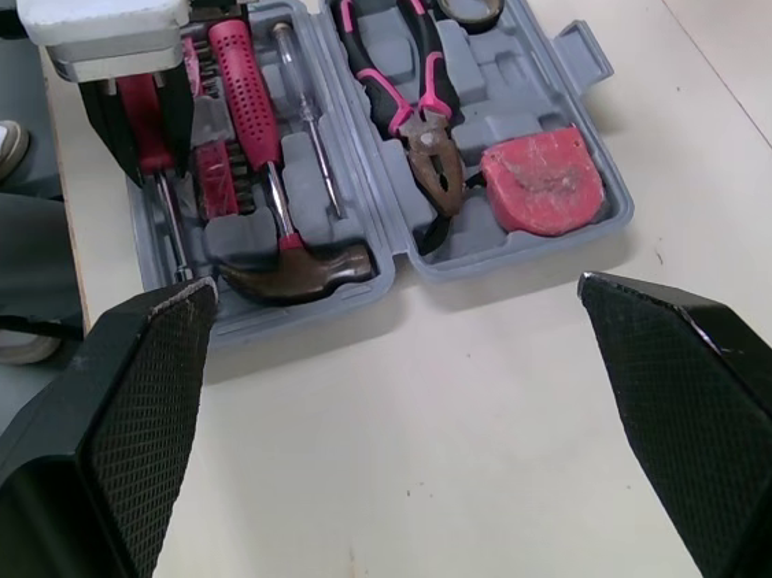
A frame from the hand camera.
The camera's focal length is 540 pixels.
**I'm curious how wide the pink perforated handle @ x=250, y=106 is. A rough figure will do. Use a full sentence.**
To grasp the pink perforated handle @ x=250, y=106, the gripper must open about 2 centimetres.

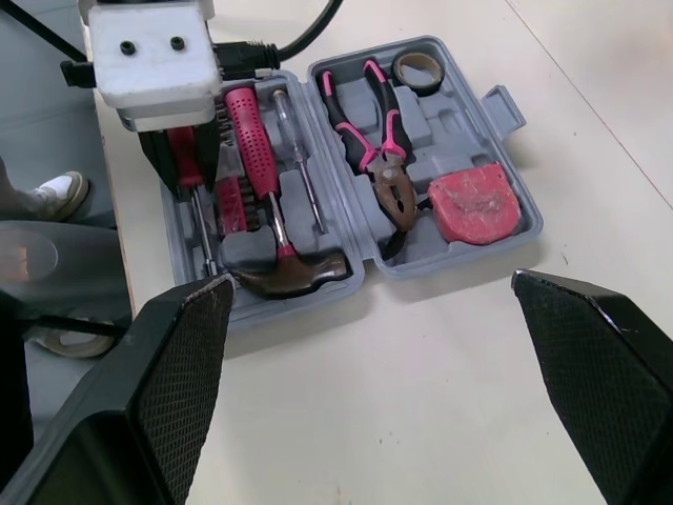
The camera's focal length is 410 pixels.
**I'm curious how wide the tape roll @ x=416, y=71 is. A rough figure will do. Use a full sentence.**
To grasp the tape roll @ x=416, y=71, the gripper must open about 4 centimetres.

